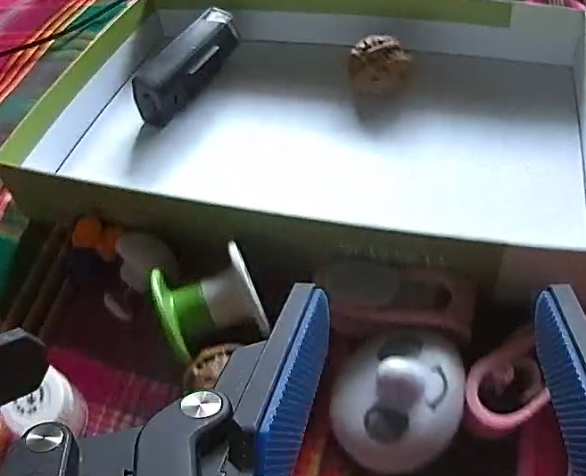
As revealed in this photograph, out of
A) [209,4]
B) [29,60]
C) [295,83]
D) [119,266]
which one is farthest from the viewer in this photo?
[29,60]

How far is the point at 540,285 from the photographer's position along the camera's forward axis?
0.156m

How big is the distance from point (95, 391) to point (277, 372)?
11.3 centimetres

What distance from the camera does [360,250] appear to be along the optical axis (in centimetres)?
16.4

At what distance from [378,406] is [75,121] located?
195 mm

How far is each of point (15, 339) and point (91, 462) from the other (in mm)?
69

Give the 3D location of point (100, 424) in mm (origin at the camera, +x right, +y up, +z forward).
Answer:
(-68, -63, 171)

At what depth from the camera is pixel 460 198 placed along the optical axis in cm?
20.3

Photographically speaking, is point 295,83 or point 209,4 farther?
point 209,4

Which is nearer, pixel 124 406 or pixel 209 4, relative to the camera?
pixel 124 406

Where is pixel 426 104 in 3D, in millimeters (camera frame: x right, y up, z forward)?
(60, 60, 238)

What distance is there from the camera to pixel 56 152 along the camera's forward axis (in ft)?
0.794

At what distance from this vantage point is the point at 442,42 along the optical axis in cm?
25.4

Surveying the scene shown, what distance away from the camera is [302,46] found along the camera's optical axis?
280 mm

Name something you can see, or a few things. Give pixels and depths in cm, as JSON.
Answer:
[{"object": "white round toy", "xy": [399, 401], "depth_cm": 14.1}]

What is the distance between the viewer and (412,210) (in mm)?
203

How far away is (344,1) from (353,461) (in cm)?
21.2

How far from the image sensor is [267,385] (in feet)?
0.297
